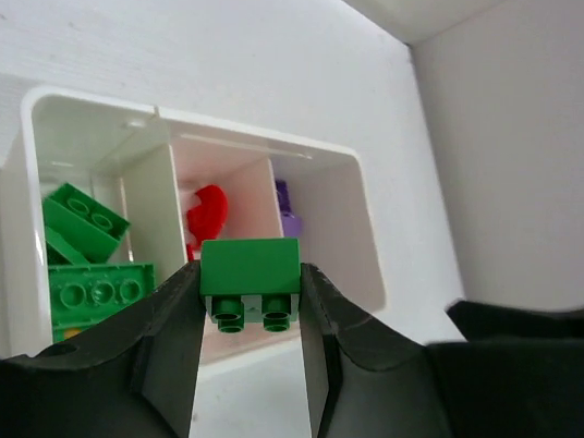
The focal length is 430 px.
(1) How long would a straight line from the single held green brick located at [247, 267] to the surface at [354, 171] be?
Solution: approximately 249 millimeters
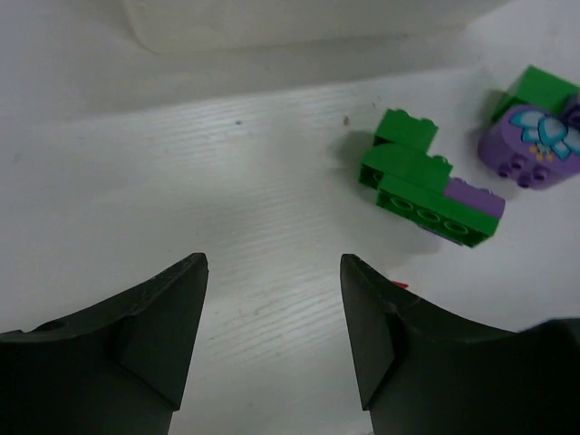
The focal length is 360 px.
(2) How long would a straight line from the surface at [329, 280] to the purple plate located at [473, 195] be?
Solution: approximately 96 millimeters
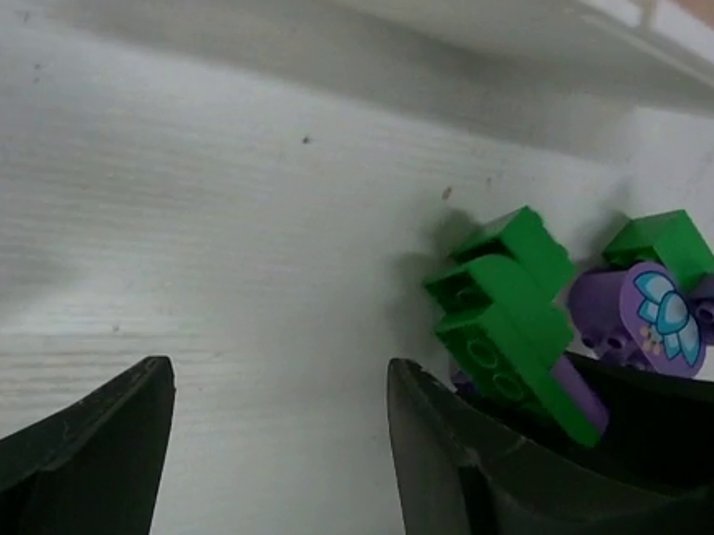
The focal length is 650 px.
(3) How long would a straight line from the green lego located at [513, 311] to the blue flower located at [653, 314] be?
Solution: approximately 111 millimeters
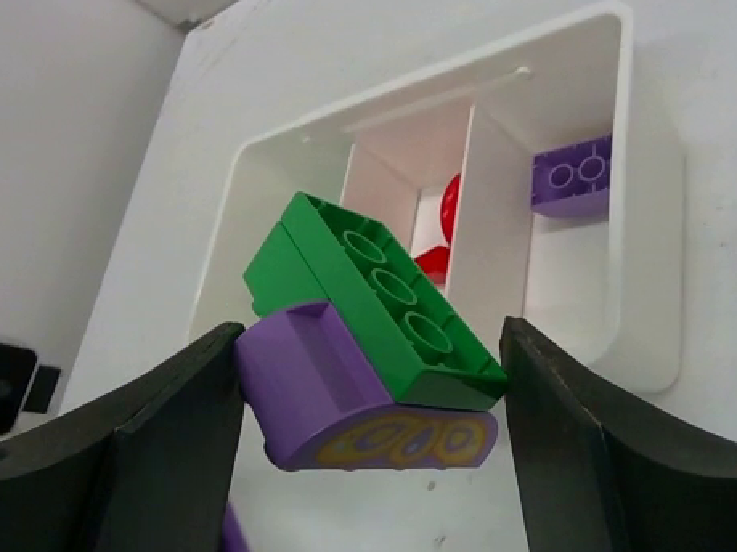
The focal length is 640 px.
(4) How long would a straight line from the surface at [477, 64] to the green brick located at [363, 271] be?
Solution: approximately 166 millimeters
